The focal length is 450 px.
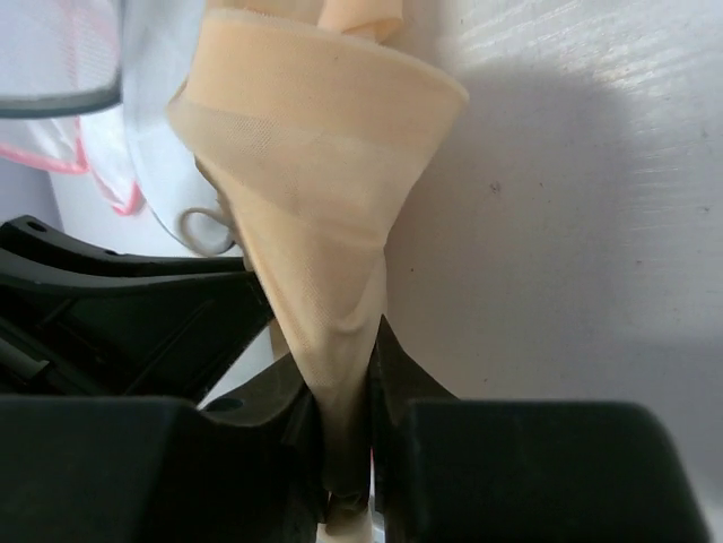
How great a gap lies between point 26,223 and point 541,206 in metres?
0.204

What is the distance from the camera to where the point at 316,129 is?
9.0 centimetres

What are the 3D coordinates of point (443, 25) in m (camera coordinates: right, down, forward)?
(0.022, -0.075, 0.136)

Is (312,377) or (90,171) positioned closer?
(312,377)

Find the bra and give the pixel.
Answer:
(316, 148)

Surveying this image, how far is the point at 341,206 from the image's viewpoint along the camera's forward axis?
93mm

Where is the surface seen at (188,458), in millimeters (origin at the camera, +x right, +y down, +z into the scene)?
(-16, 17, 39)

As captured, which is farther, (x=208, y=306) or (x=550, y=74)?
(x=208, y=306)

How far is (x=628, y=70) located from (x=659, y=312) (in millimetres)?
59

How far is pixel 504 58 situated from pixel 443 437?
12.1 centimetres

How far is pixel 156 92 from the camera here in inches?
10.75

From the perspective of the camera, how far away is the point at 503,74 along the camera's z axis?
0.413ft

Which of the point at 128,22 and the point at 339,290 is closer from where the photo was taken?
the point at 339,290

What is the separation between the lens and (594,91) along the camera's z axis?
11.0 cm

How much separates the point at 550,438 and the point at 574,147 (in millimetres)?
104

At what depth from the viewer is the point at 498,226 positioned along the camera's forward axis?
13.8 centimetres

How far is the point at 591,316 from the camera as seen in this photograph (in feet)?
0.404

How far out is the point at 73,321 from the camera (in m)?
0.163
